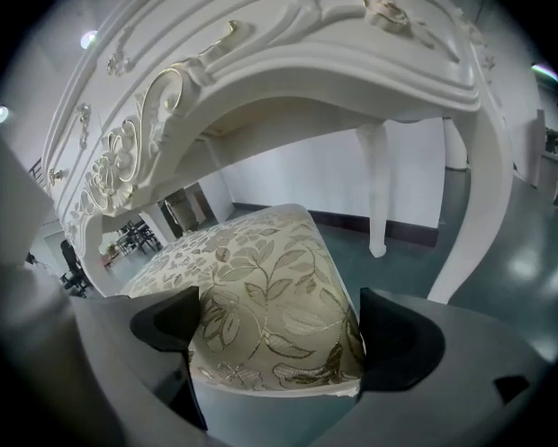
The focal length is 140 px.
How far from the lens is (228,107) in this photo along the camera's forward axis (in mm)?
76

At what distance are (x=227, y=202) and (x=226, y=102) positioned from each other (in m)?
1.99

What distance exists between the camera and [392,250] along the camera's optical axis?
0.55 metres

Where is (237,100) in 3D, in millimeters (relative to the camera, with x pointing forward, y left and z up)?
(72, 29, 84)

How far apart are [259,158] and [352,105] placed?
1.16 m

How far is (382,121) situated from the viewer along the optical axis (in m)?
0.29

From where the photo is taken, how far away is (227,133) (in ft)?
1.08

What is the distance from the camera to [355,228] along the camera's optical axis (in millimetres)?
751

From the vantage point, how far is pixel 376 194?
0.42m

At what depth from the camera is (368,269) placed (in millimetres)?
548

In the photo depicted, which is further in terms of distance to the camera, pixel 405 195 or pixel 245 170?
pixel 245 170

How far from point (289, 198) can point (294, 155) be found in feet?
1.17

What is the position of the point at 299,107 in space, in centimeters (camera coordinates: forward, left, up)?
(28.9, -5.2, 30.3)

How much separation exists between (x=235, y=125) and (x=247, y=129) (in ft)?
0.11

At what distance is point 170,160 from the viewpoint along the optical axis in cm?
9.3

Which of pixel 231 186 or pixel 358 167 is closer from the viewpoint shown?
pixel 358 167

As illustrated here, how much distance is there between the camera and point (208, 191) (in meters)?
1.56

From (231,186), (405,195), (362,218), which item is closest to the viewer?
(405,195)

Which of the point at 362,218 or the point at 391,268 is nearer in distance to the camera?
the point at 391,268

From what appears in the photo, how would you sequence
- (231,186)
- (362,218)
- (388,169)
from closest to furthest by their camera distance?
(388,169), (362,218), (231,186)

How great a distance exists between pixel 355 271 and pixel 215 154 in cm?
71.5

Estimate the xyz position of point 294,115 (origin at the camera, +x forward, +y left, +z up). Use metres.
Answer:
(0.303, -0.041, 0.285)

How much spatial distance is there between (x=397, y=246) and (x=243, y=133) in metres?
0.82
